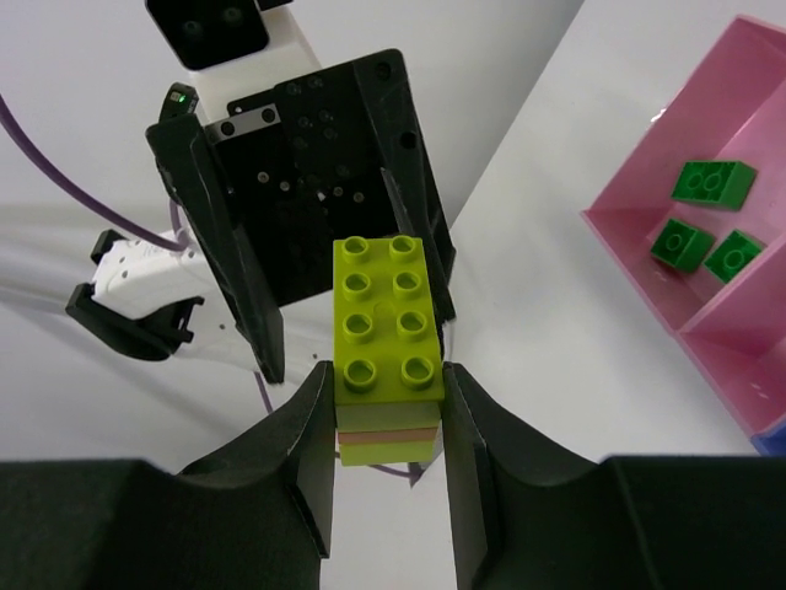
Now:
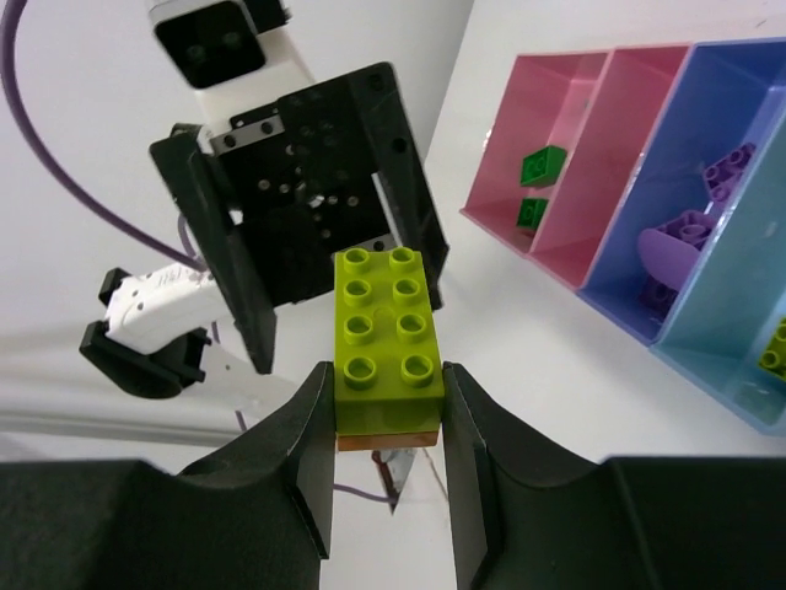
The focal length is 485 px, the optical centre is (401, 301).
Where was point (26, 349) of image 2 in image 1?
[54, 224]
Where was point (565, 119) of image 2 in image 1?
[767, 122]
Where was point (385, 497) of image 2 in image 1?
[407, 472]
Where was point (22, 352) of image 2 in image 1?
[51, 226]
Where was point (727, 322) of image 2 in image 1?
out of view
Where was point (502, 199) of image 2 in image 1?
[639, 208]
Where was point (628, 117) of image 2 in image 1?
out of view
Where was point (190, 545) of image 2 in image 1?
on the gripper
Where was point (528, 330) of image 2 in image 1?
[627, 381]
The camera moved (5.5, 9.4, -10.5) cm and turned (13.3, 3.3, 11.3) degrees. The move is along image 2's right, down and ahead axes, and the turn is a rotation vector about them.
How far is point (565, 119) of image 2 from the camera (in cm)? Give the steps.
Match in image 1: (767, 122)
Lens distortion: small
Corrected for the turn = (767, 122) rotated by (-13.3, -3.3, -11.3) degrees = (676, 188)
Parallax in x = 676 - 565 = 111 px
Pixels from centre = 676 - 401 = 275 px
Depth = (focal length * move right - pixels from centre * move ahead) / parallax = (485 * 5.5 - 275 * (-10.5)) / 111 = (2667.5 - (-2887.5)) / 111 = 5555 / 111 = 50.0 cm
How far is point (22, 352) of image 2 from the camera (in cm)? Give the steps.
Match in image 1: (51, 226)
Lens distortion: small
Corrected for the turn = (51, 226) rotated by (-13.3, -3.3, -11.3) degrees = (7, 414)
Parallax in y = 414 - 352 = 62 px
Pixels from centre = 414 - 301 = 113 px
Depth = (focal length * move down - pixels from centre * move ahead) / parallax = (485 * 9.4 - 113 * (-10.5)) / 62 = (4559 - (-1186.5)) / 62 = 5745.5 / 62 = 92.7 cm
